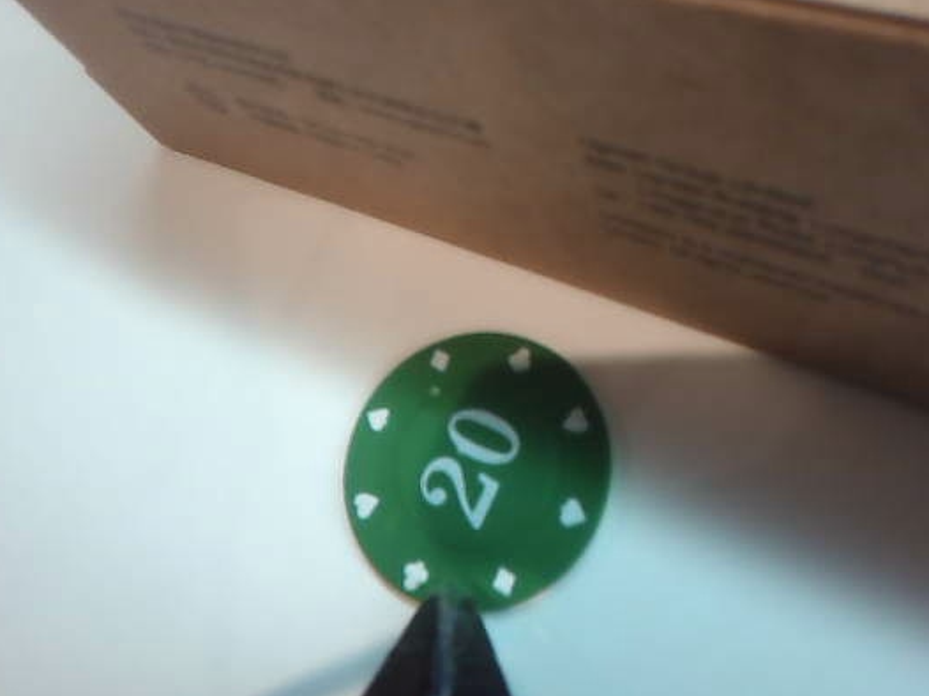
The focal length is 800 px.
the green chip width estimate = 39 mm
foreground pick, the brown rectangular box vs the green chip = The brown rectangular box
